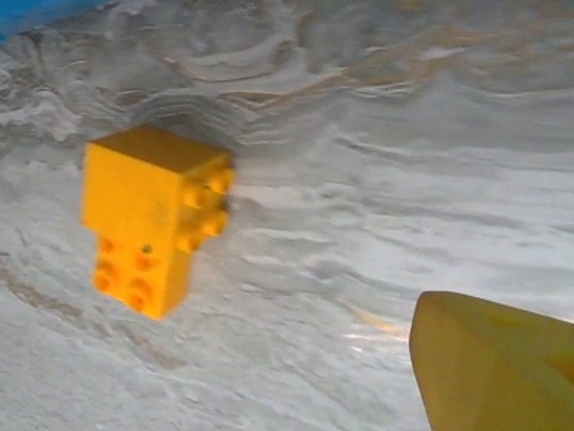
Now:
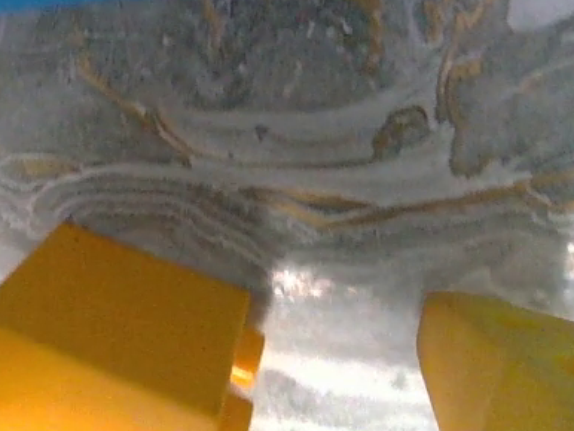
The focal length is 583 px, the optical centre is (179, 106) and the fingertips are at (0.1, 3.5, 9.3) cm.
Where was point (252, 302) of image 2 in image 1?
[229, 156]
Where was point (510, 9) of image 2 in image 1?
out of view
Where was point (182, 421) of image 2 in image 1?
[167, 176]
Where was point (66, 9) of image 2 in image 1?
[136, 17]
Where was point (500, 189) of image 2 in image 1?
[332, 77]
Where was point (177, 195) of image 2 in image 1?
[191, 102]
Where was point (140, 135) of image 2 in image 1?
[172, 74]
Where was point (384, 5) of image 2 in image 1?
out of view
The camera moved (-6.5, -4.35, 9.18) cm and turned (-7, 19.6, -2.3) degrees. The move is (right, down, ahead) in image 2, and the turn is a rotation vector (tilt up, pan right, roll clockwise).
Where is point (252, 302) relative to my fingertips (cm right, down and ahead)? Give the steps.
Match in image 1: (229, 156)
Lens distortion: small
With the camera's turn undone = (229, 156) rotated by (7, -19.6, 2.3) degrees = (25, 82)
Parallax in x = 25 - 252 = -227 px
Pixels from centre = 25 - 179 = -154 px
Depth = (focal length * move right - pixels from centre * move ahead) / parallax = (583 * (-6.5) - (-154) * 9.18) / (-227) = (-3789.5 - (-1413.72)) / (-227) = -2375.78 / (-227) = 10.5 cm
Right of the camera = (x - centre x) * depth / focal length = (252 - 179) * 10.5 / 583 = 1.3 cm
Down from the camera = (y - centre y) * depth / focal length = (302 - 106) * 10.5 / 583 = 3.5 cm
Offset = (right, down, depth) - fingertips = (1.3, 3.5, 10.5) - (0.1, 3.5, 9.3) = (1.2, 0.0, 1.2) cm
Is that point where the fingertips would close? maybe
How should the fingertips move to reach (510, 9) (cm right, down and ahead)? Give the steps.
Match in image 1: out of view, so can't triangulate
Depth ≈ 8.4 cm
Right of the camera = (x - centre x) * depth / focal length = (510 - 179) * 8.4 / 583 = 4.8 cm
Down from the camera = (y - centre y) * depth / focal length = (9 - 106) * 8.4 / 583 = -1.4 cm
Offset = (right, down, depth) - fingertips = (4.8, -1.4, 8.4) - (0.1, 3.5, 9.3) = (4.7, -4.9, -0.9) cm
Is that point where the fingertips would close? no
